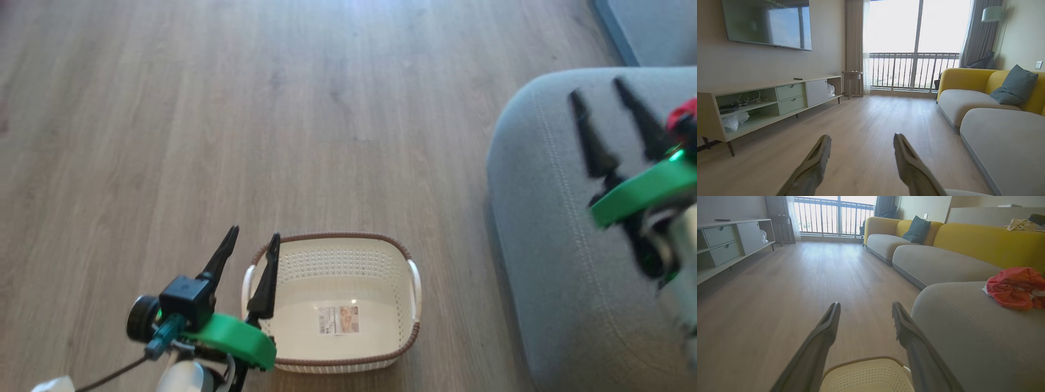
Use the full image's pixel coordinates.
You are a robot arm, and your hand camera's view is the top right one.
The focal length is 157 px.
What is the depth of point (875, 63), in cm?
357.0
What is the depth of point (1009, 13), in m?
2.315
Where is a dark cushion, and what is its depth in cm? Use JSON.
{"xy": [1015, 85], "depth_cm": 136.6}
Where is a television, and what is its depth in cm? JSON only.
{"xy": [766, 24], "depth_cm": 157.2}
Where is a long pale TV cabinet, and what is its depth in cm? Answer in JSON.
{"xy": [763, 101], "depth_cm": 147.5}
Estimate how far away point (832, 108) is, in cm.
250.8
